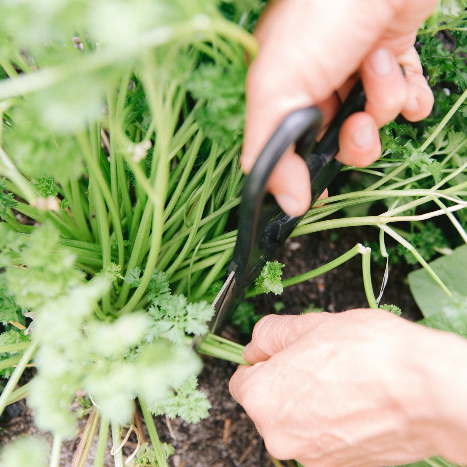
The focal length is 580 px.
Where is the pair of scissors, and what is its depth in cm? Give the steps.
Location: (265, 211)
Endpoints: (195, 348), (358, 81)
Apparent size = √((358 − 195)² + (348 − 81)²) = 313 px
Physical size ≈ 16.5 cm
Depth = focal length × physical size ÷ apparent size = 580 × 16.5 ÷ 313 = 30.6 cm
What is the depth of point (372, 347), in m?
0.274
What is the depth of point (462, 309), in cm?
28.4
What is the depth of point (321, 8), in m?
0.256
